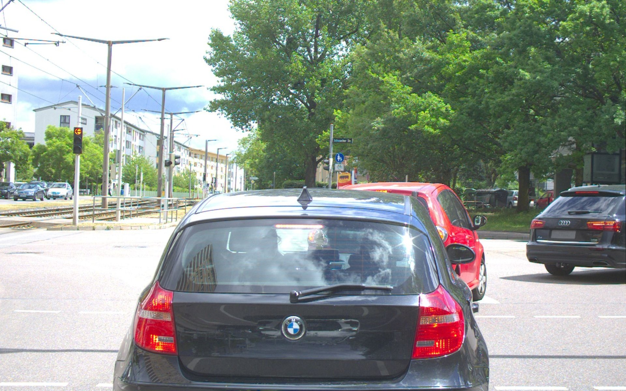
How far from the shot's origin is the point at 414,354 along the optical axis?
4.59m

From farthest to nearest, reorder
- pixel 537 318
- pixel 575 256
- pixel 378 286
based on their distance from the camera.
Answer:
pixel 575 256 → pixel 537 318 → pixel 378 286

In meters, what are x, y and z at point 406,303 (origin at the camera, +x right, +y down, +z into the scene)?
(0.39, 0.46, 4.60)

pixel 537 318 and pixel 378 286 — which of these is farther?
pixel 537 318

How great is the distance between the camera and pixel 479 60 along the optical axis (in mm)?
46238

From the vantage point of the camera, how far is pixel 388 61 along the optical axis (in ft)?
172

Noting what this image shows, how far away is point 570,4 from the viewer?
43.4 m

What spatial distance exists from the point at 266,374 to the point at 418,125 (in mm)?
45933

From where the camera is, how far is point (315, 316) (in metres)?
4.46

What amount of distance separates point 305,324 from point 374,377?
13.6 inches

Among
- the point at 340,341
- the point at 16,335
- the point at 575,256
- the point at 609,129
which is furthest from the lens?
the point at 609,129

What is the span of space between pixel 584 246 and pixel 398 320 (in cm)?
1241

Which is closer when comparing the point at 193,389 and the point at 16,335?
the point at 193,389

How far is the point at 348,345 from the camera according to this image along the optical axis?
4.56m

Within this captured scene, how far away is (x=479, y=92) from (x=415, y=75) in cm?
411

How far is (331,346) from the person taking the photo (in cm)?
450

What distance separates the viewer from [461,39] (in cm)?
4660

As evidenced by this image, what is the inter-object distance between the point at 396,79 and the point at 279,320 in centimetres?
4977

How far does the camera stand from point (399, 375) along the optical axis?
450 centimetres

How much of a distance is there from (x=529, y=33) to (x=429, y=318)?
35.4m

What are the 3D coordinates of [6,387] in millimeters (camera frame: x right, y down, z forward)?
(-2146, 1372, 7865)

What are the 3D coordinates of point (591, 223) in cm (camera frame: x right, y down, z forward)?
(411, 46, 1638)

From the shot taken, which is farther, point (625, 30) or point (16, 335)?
point (625, 30)
